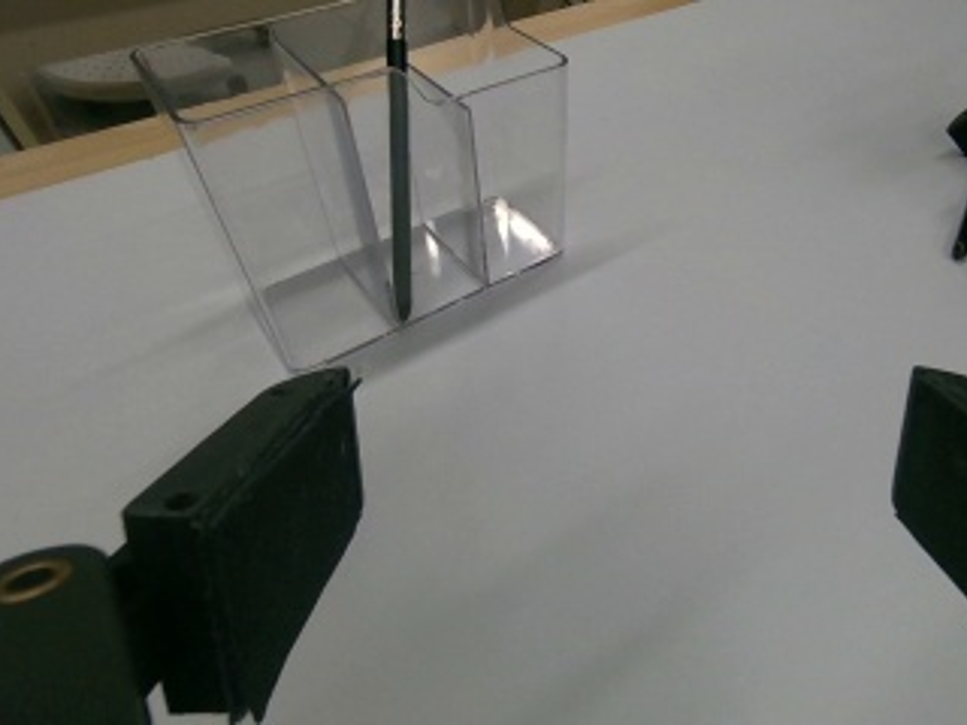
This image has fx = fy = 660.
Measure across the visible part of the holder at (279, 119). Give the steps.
Real size ≈ 12.7 cm
Opposite edges: (217, 213), (560, 54)
Size in pixels = √((560 − 217)² + (213 − 54)²) = 378 px
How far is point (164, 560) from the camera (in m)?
0.061
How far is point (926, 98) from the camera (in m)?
0.398
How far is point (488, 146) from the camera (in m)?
0.229
